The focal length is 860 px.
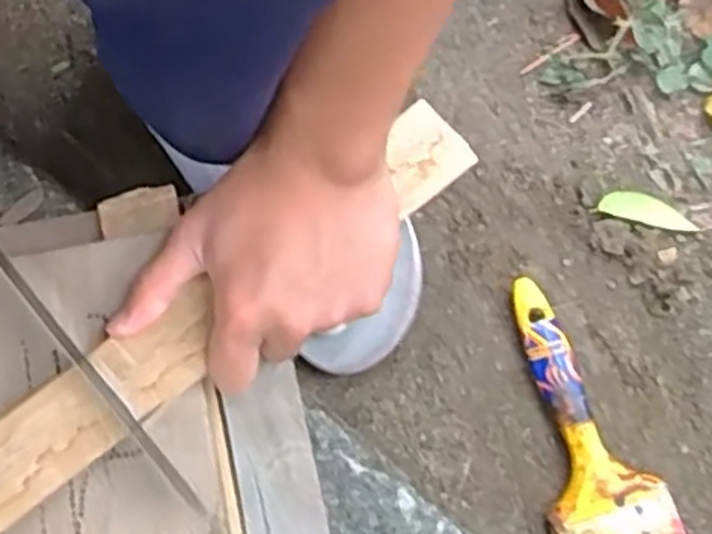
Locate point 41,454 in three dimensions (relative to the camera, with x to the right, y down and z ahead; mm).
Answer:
(-150, 89, 402)

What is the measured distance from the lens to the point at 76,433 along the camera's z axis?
40.3 centimetres

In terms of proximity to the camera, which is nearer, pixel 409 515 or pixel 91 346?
pixel 91 346

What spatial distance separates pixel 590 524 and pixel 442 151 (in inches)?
9.77

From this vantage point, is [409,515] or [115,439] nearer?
[115,439]

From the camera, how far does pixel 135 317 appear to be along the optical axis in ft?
1.33

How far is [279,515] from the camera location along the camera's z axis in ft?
1.43

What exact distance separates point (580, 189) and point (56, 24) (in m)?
0.37

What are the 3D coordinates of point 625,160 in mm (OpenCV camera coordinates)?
(171, -70, 575)

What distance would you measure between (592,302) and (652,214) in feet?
0.22

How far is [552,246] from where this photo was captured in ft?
1.87

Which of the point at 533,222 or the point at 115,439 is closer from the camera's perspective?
the point at 115,439

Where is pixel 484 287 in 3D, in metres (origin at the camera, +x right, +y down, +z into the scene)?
(0.080, 0.011, 0.568)

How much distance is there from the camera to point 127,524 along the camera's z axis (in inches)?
16.38

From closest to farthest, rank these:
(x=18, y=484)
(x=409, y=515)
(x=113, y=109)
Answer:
1. (x=18, y=484)
2. (x=409, y=515)
3. (x=113, y=109)

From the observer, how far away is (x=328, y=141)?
0.37 metres

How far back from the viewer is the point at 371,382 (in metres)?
0.56

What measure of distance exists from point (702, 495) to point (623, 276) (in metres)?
0.14

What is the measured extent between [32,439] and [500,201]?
32.3 cm

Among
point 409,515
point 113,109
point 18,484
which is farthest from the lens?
point 113,109

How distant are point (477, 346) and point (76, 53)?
1.087 ft

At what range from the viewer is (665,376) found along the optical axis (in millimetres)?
564

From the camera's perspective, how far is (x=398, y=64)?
0.35 m
